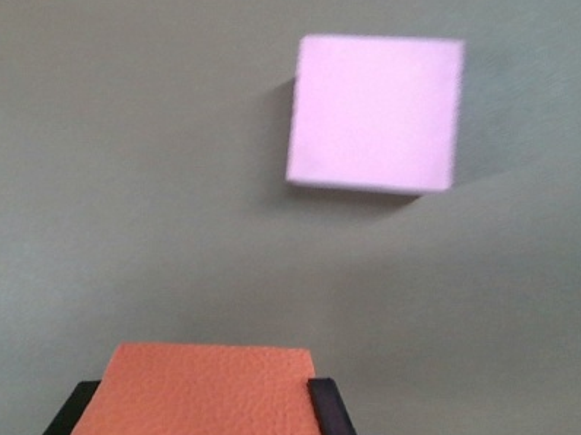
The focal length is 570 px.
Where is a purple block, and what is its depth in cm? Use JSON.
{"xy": [375, 107], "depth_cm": 22.4}
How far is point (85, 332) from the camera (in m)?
0.306
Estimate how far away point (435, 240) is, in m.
0.278
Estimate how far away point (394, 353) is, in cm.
28.1
